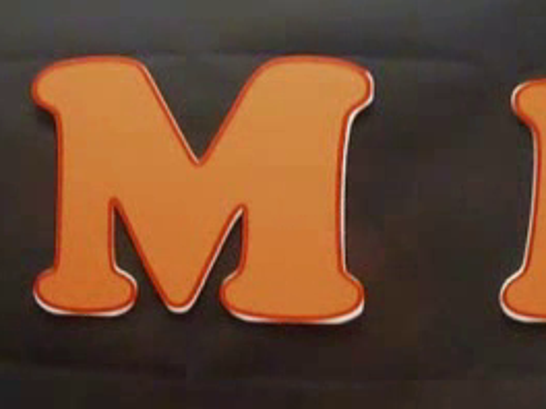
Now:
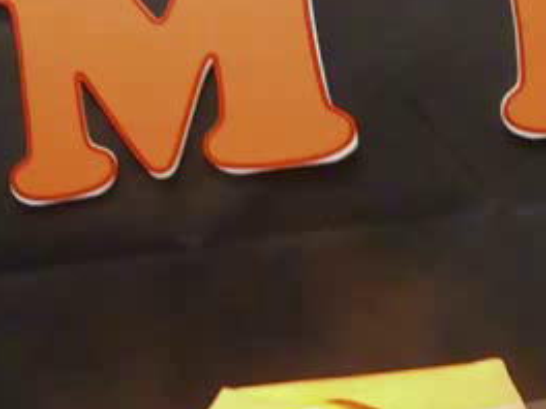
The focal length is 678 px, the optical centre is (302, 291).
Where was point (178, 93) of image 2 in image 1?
[205, 237]
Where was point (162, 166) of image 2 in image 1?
[179, 301]
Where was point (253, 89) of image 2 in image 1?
[275, 246]
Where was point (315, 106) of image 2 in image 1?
[330, 270]
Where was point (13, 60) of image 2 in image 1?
[52, 170]
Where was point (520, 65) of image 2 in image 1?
[528, 250]
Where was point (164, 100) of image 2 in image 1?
[191, 240]
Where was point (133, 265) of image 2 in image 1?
[135, 382]
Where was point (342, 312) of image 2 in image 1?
out of view
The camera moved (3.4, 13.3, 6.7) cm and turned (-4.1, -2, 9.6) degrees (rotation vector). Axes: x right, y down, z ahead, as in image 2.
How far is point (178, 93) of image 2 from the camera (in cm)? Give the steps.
Match in image 1: (205, 237)
Lens distortion: too large to triangulate
Depth by eye: about 70.1 cm
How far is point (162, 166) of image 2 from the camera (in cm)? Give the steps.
Match in image 1: (179, 301)
Lens distortion: too large to triangulate
Depth by eye: about 72.1 cm
